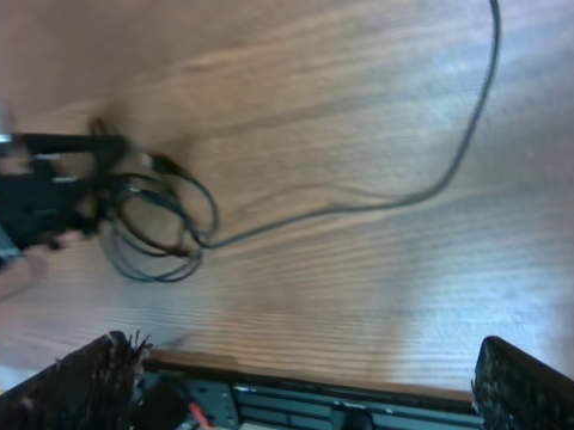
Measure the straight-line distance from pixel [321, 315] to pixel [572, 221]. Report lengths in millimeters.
It comes to 244 millimetres.
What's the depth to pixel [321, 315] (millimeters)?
I'd say 409 millimetres.
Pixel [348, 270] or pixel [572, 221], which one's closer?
It's pixel [572, 221].
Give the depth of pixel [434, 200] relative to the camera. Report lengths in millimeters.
About 318 millimetres from the camera.
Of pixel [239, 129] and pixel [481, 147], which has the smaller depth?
Pixel [481, 147] is closer to the camera.
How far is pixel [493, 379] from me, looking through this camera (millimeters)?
Pixel [493, 379] sits about 83 millimetres away.
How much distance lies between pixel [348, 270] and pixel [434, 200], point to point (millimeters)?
Around 110 millimetres, point to point.
